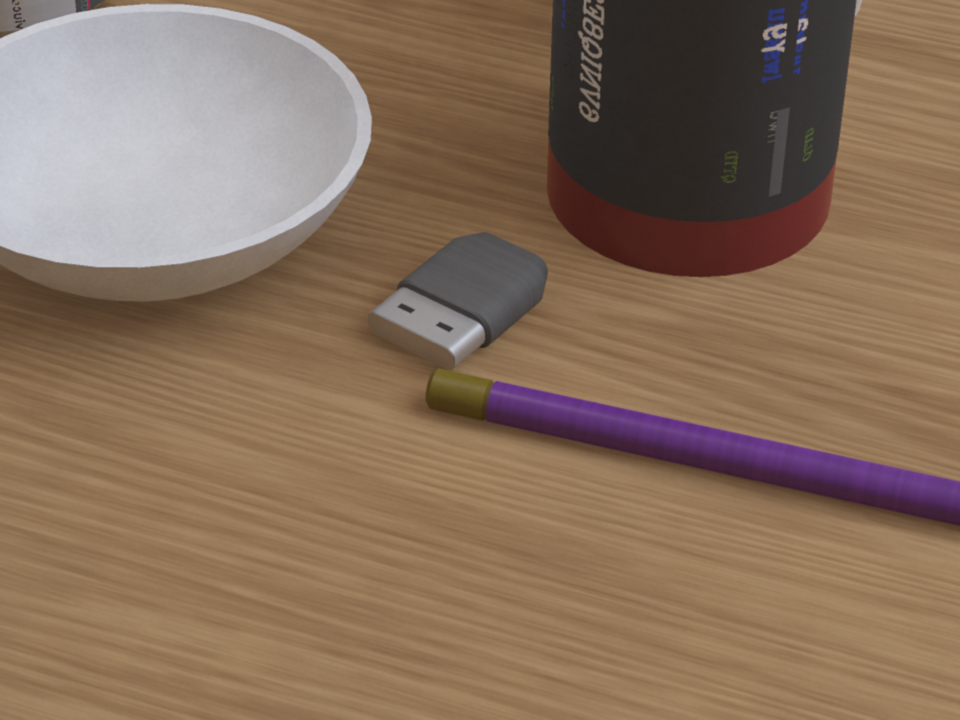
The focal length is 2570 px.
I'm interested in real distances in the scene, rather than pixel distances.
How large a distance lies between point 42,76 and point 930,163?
0.204 m

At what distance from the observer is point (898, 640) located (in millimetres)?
476

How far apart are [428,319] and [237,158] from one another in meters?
0.075

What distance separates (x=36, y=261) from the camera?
20.38 inches

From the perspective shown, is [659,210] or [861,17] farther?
[861,17]

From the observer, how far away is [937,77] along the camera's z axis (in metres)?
0.619

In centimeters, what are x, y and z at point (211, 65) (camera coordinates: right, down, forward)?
(-6.1, -6.7, 58.8)

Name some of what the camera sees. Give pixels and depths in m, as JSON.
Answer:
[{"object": "bowl", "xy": [168, 148], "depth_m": 0.586}]

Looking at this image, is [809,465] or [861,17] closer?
[809,465]

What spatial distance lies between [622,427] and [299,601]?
0.246 ft

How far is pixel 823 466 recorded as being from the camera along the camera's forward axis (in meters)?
0.500

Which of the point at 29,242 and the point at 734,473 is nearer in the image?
the point at 734,473

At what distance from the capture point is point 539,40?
0.629 meters

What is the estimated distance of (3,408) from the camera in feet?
1.714

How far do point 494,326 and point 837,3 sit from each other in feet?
0.317

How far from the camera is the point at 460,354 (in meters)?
0.528

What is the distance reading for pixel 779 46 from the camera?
52.3 centimetres

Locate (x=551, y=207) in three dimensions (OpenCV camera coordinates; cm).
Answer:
(1.6, -3.4, 57.7)
